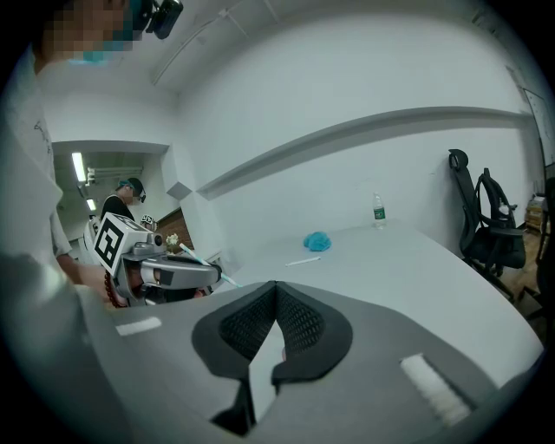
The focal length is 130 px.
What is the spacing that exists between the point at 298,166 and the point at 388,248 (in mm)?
865

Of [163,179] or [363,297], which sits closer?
[363,297]

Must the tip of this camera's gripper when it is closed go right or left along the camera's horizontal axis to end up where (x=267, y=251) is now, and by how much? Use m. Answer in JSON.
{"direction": "left", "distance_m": 0.067}

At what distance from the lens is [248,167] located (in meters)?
1.212

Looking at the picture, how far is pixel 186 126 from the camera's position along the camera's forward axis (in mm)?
1258

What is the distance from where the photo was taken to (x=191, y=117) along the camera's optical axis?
1201 millimetres

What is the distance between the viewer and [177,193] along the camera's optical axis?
140.5 centimetres

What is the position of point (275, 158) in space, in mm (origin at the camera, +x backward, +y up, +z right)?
(-1095, 544, -23)

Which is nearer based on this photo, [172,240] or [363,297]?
[363,297]

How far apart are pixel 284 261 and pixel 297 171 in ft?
2.425

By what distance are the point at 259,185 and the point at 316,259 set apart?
0.875 metres

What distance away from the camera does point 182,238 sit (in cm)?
204.4

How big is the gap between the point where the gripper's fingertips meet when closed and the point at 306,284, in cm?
41.0

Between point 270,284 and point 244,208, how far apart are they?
1.284m

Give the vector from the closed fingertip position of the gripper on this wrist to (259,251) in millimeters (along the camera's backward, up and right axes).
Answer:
(-863, -190, -130)

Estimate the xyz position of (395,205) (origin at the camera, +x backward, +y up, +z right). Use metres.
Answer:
(-0.811, 0.114, 0.913)

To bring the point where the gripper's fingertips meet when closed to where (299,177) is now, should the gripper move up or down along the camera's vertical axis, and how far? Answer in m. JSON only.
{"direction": "up", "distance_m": 0.408}

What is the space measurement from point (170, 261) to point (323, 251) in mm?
663

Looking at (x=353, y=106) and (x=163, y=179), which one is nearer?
(x=353, y=106)

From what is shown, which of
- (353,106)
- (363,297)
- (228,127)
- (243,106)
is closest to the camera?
(363,297)

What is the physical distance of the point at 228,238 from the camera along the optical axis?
151.5cm

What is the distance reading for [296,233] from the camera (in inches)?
46.19

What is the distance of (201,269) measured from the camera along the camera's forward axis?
153 mm

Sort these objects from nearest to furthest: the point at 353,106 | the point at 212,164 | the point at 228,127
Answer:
the point at 353,106
the point at 228,127
the point at 212,164

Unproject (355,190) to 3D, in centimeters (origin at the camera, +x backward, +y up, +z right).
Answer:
(-91.7, 22.9, 59.7)

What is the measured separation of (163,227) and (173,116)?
216.7 cm

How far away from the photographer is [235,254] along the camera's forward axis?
5.025 feet
